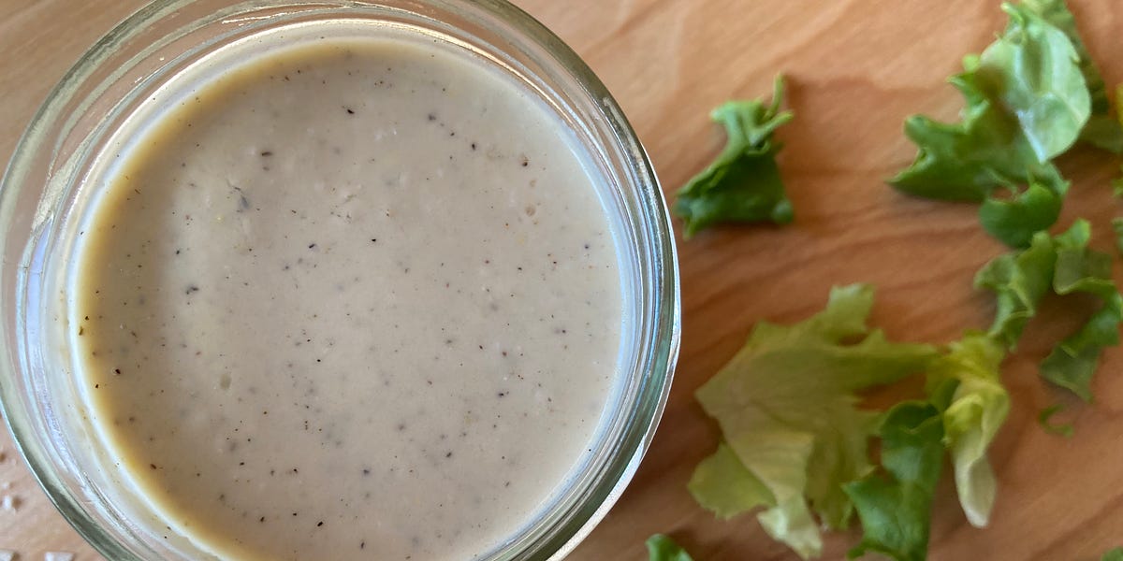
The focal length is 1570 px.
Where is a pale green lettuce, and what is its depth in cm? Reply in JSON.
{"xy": [970, 417], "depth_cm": 25.8}
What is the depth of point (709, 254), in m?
0.265
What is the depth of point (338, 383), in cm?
24.7
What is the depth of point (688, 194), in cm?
26.2
